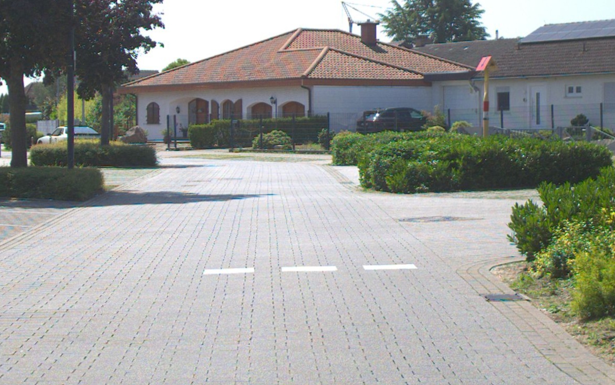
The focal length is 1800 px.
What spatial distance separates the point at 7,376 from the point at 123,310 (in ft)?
11.7

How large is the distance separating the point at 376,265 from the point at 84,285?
2.94 metres

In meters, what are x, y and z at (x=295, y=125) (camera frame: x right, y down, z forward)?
(-0.50, -2.84, 77.19)

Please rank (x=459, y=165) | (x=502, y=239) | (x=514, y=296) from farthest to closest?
(x=459, y=165), (x=502, y=239), (x=514, y=296)

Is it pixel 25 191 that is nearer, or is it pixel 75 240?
pixel 75 240

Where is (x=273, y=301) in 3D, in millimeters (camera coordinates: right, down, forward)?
(-268, 862, 14377)

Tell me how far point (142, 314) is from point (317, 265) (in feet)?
13.2

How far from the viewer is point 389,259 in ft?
59.2

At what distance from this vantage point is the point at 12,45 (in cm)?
3508

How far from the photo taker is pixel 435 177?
34254mm

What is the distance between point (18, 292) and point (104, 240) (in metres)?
6.33

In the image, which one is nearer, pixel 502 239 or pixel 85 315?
pixel 85 315

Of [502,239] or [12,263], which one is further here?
[502,239]

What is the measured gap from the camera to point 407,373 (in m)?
10.6

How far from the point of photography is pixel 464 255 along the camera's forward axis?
59.9 ft

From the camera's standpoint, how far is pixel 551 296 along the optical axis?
14.6 m

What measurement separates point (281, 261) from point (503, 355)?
6.62 m

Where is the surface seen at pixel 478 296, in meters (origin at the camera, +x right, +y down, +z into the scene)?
(1.39, 0.84, 14.68)

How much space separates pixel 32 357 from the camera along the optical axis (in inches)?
449

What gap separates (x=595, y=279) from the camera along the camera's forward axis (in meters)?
12.9

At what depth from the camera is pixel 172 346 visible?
11.9 metres

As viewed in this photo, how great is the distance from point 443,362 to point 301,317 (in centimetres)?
236

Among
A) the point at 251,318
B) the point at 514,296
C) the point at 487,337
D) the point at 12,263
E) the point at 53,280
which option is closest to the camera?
the point at 487,337
